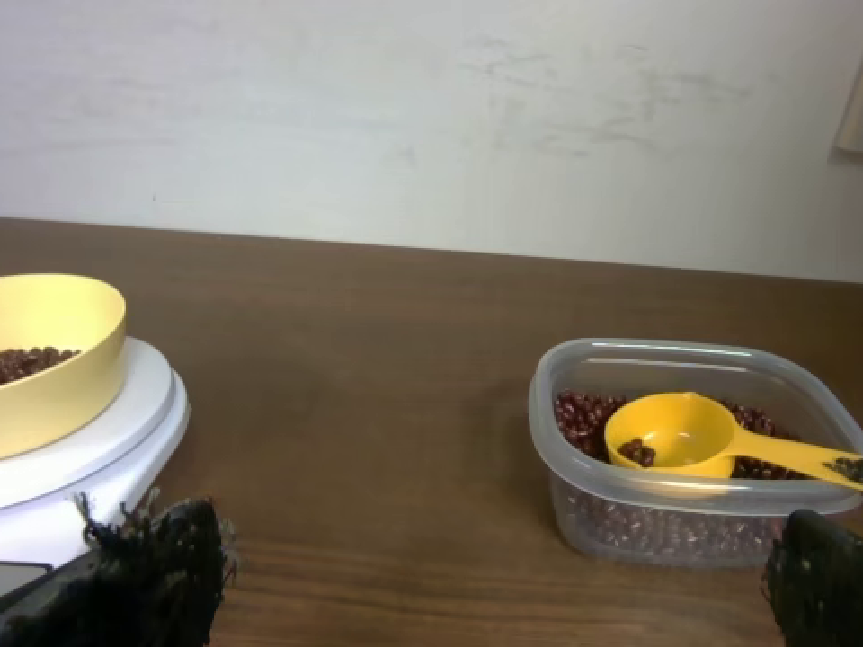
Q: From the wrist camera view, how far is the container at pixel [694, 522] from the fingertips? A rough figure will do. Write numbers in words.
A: Eight inches.
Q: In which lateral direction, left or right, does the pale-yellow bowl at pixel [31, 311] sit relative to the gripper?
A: Left.
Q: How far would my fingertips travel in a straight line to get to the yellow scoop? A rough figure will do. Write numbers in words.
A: Nine inches.
